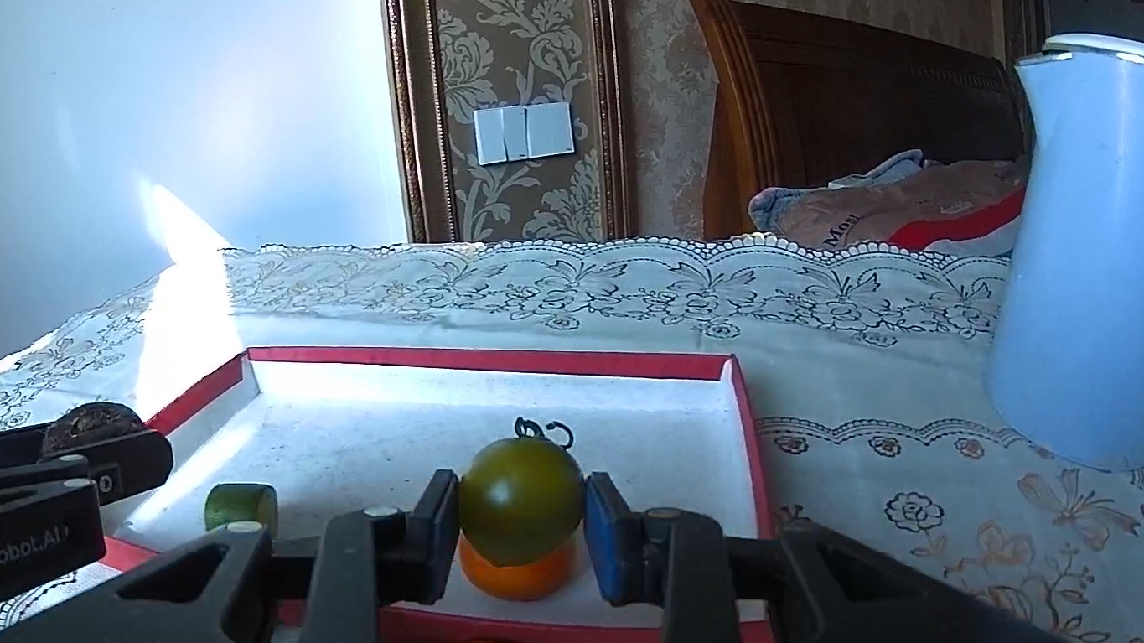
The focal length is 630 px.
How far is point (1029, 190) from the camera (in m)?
0.273
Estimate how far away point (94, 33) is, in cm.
70.0
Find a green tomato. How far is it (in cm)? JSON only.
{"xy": [522, 491], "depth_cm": 13.1}
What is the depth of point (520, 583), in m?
0.216
